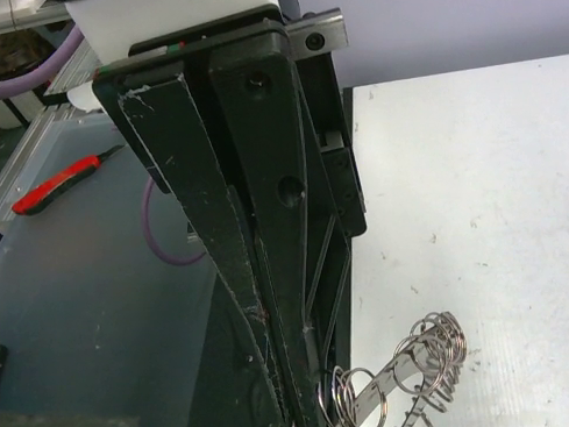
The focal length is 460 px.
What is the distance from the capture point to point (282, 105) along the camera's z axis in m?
0.117

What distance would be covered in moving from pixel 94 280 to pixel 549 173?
1.838 feet

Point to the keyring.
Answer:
(432, 349)

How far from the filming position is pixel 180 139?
0.405 ft

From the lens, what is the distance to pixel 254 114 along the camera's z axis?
118mm

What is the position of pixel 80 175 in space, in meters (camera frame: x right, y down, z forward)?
(-0.309, -0.058, 0.719)

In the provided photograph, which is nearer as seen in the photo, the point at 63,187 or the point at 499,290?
the point at 499,290

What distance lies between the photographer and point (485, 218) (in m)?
0.484

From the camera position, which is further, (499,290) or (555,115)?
(555,115)

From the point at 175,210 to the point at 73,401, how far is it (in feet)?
0.847

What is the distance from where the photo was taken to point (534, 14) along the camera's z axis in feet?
2.127

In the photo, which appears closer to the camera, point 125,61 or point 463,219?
point 125,61

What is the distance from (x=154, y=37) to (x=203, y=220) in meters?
0.050

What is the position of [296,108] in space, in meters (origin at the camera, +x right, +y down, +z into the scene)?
(0.003, -0.027, 0.117)

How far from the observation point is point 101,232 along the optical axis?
644mm

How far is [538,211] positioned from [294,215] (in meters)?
0.432

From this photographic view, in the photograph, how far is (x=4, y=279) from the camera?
0.644 m

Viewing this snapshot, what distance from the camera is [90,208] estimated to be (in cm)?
68.4
